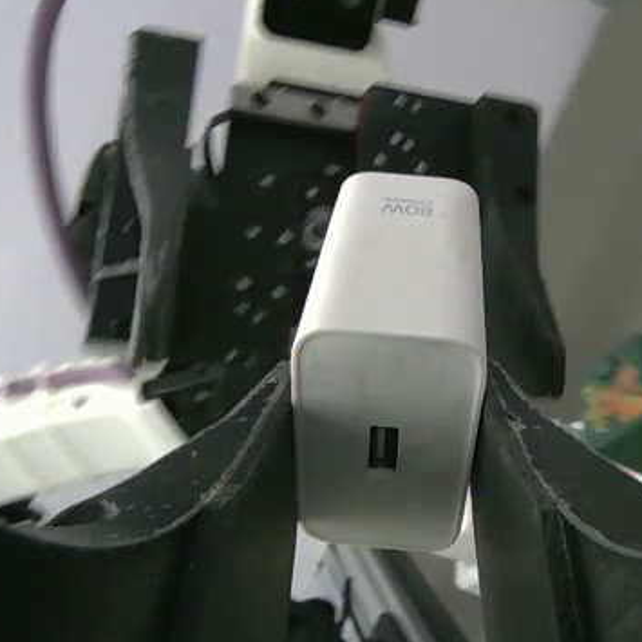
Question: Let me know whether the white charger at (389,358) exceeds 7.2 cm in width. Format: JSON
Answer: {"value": false}

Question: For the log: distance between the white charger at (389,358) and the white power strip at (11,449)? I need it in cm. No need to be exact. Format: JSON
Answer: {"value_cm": 33}

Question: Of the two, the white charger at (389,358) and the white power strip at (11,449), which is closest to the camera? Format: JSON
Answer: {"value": "white charger"}

